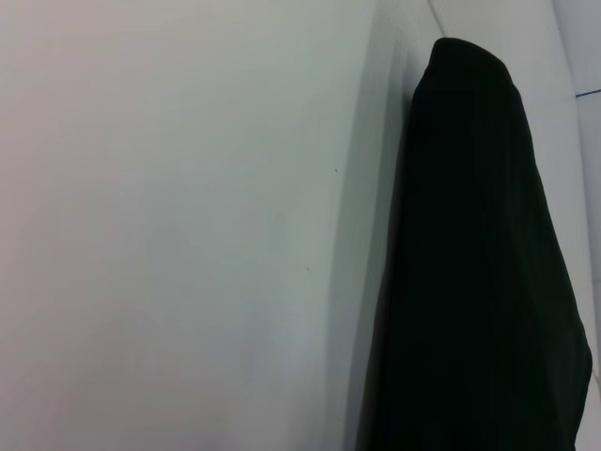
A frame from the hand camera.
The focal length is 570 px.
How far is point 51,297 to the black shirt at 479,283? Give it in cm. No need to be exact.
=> About 15 centimeters.
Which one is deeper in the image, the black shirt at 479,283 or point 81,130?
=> The black shirt at 479,283.
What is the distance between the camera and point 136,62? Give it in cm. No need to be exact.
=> About 14 centimeters.
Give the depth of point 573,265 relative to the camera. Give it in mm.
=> About 757 millimeters.
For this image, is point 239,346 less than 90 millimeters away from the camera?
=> No.
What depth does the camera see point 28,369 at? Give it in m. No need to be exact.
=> About 0.10 meters.
